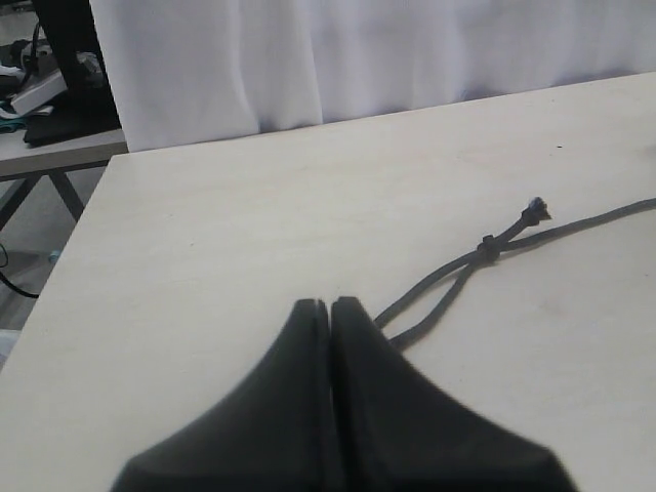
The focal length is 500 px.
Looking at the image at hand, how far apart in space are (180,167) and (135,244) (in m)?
0.15

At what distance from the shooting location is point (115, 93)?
61.3cm

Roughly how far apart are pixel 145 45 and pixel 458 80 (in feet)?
1.29

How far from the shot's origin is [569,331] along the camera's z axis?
34.5 centimetres

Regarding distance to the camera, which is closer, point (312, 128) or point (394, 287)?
point (394, 287)

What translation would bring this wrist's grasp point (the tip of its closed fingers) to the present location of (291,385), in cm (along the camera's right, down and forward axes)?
(-0.7, -0.7, -4.2)

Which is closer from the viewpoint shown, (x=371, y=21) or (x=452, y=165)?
(x=452, y=165)

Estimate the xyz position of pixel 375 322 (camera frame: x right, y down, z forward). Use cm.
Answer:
(3.6, 7.2, 36.7)

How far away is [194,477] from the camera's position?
0.05m

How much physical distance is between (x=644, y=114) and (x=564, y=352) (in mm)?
401

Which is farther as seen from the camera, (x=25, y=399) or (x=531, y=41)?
(x=531, y=41)

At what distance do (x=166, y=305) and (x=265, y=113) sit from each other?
32.9 centimetres

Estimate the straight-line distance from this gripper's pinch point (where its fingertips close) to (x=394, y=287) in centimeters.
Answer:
28.4

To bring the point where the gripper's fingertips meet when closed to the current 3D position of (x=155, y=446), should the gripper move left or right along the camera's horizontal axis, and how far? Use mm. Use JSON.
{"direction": "left", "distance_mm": 105}

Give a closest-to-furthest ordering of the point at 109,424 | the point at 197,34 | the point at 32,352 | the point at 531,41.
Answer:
the point at 109,424
the point at 32,352
the point at 197,34
the point at 531,41

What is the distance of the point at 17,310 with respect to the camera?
4.940 feet

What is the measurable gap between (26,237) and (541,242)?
75.68 inches

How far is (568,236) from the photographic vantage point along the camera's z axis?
427mm

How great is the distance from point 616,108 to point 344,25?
343 millimetres

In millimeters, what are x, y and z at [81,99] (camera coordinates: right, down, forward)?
(-369, -186, 768)

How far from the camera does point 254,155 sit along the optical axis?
0.62 metres

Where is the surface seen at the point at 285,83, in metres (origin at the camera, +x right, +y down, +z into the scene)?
(-0.051, -0.175, 0.634)

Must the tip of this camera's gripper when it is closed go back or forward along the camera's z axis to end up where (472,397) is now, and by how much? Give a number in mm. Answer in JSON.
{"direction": "forward", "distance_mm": 192}

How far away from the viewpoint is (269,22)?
59.1cm

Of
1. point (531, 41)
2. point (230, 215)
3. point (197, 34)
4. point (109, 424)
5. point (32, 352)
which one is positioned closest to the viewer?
point (109, 424)

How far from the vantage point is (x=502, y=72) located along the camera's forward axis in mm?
679

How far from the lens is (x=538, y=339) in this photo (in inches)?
13.45
